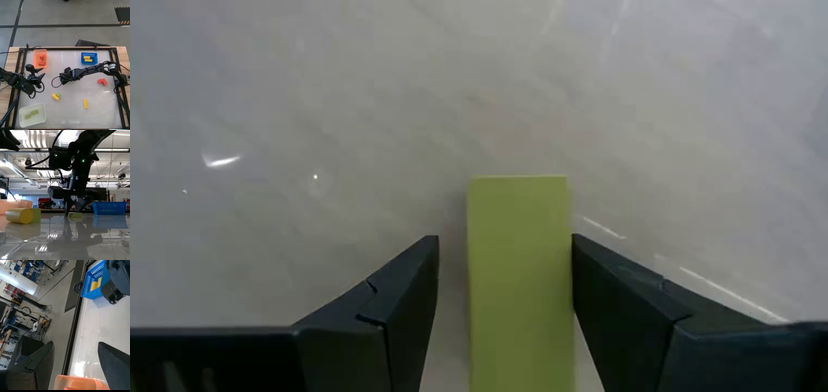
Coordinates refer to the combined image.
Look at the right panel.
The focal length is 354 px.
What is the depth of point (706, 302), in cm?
6.6
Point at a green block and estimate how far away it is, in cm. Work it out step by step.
Pixel: (517, 272)
Edge pixels: (469, 284), (570, 282)
Span in pixels = sqrt((570 - 469)**2 + (284 - 282)**2) = 101 px
Real span ~ 2.8 cm
Depth = focal length * real span / span in pixels = 354 * 2.8 / 101 = 9.8 cm
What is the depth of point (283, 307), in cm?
11.2
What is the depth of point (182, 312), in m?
0.112
